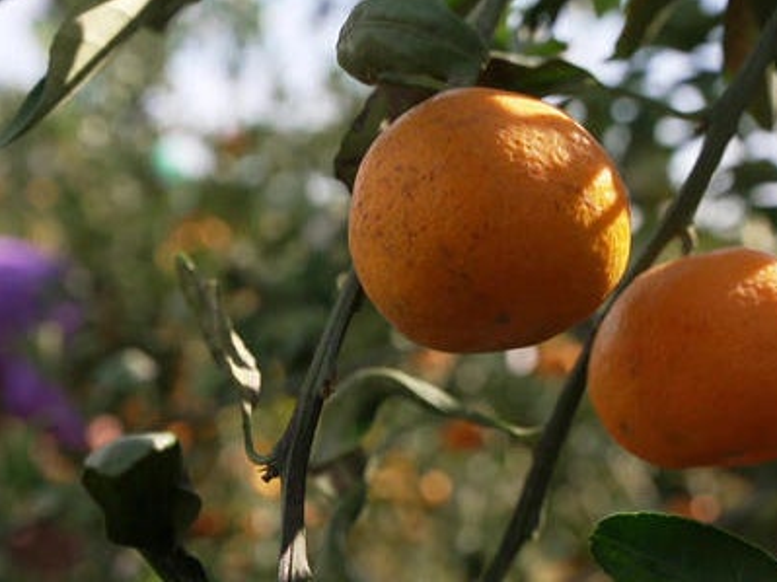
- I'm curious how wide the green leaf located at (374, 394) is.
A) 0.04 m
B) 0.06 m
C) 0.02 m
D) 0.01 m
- C) 0.02 m
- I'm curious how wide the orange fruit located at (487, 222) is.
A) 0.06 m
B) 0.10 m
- A) 0.06 m
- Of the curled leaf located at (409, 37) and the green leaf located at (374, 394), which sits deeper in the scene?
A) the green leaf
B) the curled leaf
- A) the green leaf
